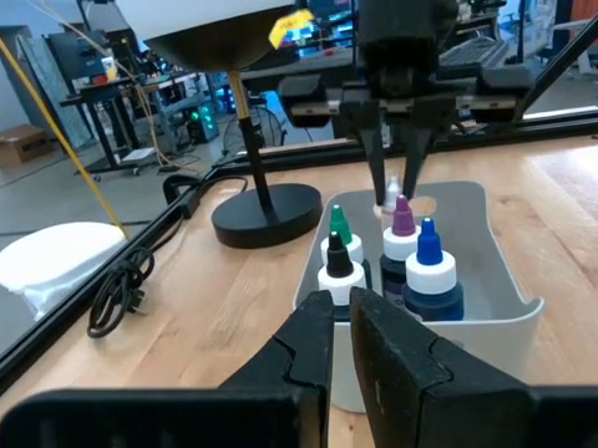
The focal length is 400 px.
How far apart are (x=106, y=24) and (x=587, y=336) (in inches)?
200.11

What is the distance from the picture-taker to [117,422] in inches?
1.42

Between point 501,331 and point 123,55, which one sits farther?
point 123,55

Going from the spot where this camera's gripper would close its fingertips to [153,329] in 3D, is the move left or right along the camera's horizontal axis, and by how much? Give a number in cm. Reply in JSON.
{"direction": "left", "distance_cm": 15.1}

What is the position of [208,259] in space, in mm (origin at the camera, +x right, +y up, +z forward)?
(-112, -44, 500)

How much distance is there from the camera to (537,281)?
34.4 cm

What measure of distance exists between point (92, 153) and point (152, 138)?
0.91 m

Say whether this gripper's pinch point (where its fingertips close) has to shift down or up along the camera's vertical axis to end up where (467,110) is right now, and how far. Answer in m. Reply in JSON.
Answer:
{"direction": "up", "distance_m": 0.109}

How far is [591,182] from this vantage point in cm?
49.2

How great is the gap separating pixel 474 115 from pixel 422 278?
0.17 meters

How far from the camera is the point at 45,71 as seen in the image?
13.872ft

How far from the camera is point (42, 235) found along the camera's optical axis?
1.40 metres

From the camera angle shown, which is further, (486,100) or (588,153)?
(588,153)

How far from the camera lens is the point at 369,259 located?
0.42 meters

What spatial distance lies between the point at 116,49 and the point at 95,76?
46.9 cm

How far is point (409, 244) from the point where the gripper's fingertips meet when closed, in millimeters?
156

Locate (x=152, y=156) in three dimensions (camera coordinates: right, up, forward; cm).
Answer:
(-153.5, 71.2, 423.0)

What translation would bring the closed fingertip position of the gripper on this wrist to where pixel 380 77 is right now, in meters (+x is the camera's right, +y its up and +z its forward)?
(0.050, 0.128, 0.187)

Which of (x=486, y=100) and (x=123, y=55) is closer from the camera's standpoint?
(x=486, y=100)

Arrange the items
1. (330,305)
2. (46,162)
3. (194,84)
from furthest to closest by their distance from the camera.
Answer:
1. (46,162)
2. (194,84)
3. (330,305)

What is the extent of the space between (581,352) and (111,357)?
14.68 inches

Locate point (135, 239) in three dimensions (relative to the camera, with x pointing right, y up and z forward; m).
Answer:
(-0.222, -0.021, 0.545)

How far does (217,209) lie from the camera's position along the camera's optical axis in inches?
22.50

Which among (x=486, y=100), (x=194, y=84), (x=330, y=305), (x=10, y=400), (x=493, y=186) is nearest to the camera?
(x=330, y=305)

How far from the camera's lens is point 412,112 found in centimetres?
29.0

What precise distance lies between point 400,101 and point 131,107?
453.0 cm

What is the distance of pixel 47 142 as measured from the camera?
547.0 centimetres
